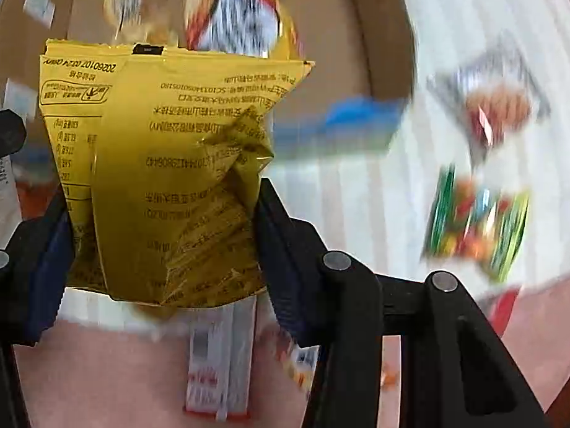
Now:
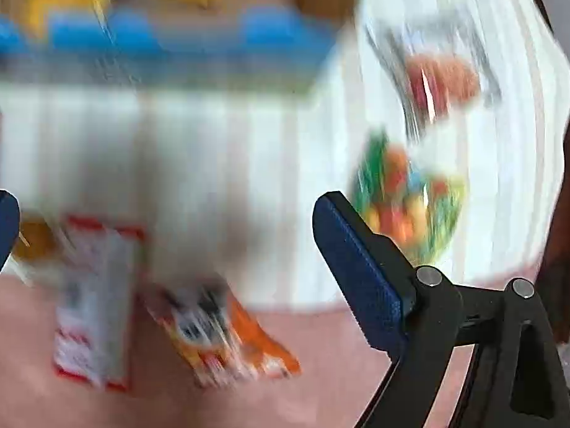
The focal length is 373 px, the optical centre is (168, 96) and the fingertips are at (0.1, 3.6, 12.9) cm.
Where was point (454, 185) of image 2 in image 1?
[517, 201]
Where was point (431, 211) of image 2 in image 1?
[499, 228]
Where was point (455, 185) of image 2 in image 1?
[518, 200]
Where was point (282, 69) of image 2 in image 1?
[363, 135]
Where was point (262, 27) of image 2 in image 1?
[343, 110]
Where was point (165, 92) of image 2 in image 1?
[269, 164]
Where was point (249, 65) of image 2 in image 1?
[335, 137]
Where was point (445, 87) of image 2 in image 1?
[499, 117]
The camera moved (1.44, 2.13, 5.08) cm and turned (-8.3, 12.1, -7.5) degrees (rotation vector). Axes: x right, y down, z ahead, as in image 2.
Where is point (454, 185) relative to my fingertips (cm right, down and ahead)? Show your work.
In image 1: (517, 201)
Lens distortion: too large to triangulate
Depth ≈ 20.7 cm
Right of the camera ≈ 20.8 cm
Down from the camera ≈ 6.5 cm
Offset = (right, down, depth) − fingertips = (20.8, 6.5, 20.7) − (0.1, 3.6, 12.9) = (20.7, 2.9, 7.8) cm
Between the fingers? no
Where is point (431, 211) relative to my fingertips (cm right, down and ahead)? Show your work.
In image 1: (499, 228)
Lens distortion: too large to triangulate
Depth ≈ 20.0 cm
Right of the camera ≈ 18.0 cm
Down from the camera ≈ 7.9 cm
Offset = (right, down, depth) − fingertips = (18.0, 7.9, 20.0) − (0.1, 3.6, 12.9) = (17.9, 4.3, 7.1) cm
Between the fingers? no
